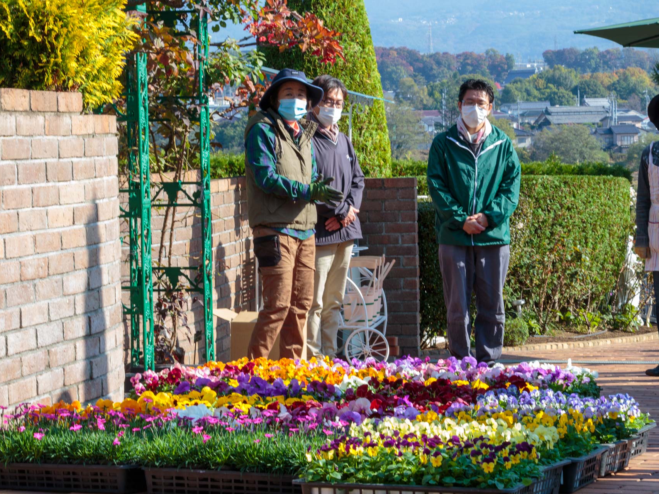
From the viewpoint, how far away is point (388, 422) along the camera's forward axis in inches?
323

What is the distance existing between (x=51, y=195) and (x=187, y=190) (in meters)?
6.12

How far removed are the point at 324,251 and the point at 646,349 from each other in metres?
5.31

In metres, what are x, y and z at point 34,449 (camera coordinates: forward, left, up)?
(8.22, 1.27, -0.87)

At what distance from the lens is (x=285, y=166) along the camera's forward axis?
12.7m

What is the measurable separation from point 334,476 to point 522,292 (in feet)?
43.2

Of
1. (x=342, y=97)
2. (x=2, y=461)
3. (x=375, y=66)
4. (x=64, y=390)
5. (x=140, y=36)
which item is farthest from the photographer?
(x=375, y=66)

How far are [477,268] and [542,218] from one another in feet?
20.0

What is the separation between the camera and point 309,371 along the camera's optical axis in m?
11.2

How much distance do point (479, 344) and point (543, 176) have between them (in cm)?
611

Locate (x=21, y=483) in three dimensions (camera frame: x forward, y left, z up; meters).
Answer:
(8.31, 1.35, -1.03)

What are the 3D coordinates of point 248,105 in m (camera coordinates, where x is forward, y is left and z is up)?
(16.44, 0.70, 1.22)

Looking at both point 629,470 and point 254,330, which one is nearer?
point 629,470

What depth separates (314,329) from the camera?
1419 centimetres

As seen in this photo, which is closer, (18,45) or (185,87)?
(18,45)

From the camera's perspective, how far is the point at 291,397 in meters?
9.91

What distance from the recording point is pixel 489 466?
278 inches

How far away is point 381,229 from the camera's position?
17342mm

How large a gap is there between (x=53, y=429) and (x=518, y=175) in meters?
6.63

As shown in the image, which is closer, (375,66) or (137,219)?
(137,219)

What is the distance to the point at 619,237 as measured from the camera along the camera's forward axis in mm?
22584

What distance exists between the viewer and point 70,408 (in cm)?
932

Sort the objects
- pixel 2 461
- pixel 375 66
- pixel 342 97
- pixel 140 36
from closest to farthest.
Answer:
1. pixel 2 461
2. pixel 140 36
3. pixel 342 97
4. pixel 375 66
